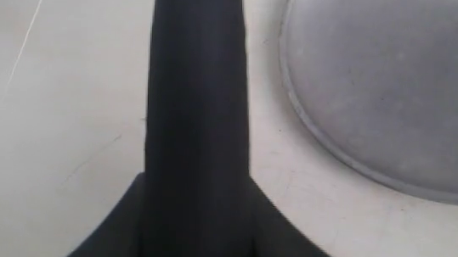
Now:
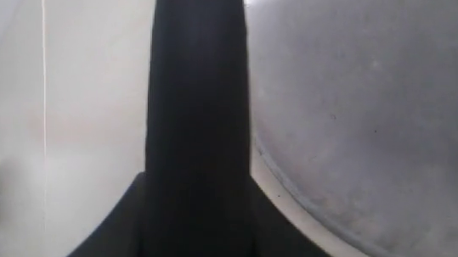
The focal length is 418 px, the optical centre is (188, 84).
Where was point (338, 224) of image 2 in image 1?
[335, 150]
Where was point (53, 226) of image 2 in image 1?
[8, 117]
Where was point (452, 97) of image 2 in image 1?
[450, 86]
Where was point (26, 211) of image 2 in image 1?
out of view
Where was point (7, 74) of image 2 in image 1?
out of view
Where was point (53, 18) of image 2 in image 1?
out of view
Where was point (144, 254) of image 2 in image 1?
on the gripper
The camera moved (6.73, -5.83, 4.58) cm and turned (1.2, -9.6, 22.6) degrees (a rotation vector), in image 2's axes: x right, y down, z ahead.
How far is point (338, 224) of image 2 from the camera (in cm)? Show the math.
Match in image 1: (335, 150)
Lens distortion: small
With the camera's turn undone = (335, 150) rotated by (-1.2, 9.6, -22.6) degrees = (436, 83)
Disparity in y = 83 - 224 = -141 px
Pixels from centre = 83 - 84 = -1 px
Depth = (focal length × move down - pixels from centre × move ahead) / disparity = (418 × (-5.83) - (-1) × 4.58) / (-141) = (-2436.94 - (-4.58)) / (-141) = -2432.36 / (-141) = 17.3 cm
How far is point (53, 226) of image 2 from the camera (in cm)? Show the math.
Match in image 1: (8, 117)
Lens distortion: small
With the camera's turn undone = (8, 117) rotated by (-1.2, 9.6, -22.6) degrees = (110, 174)
Disparity in x = 110 - 53 = 57 px
Pixels from centre = 110 - 188 = -78 px
Depth = (focal length × move right - pixels from centre × move ahead) / disparity = (418 × 6.73 - (-78) × 4.58) / 57 = (2813.14 - (-357.24)) / 57 = 3170.38 / 57 = 55.6 cm
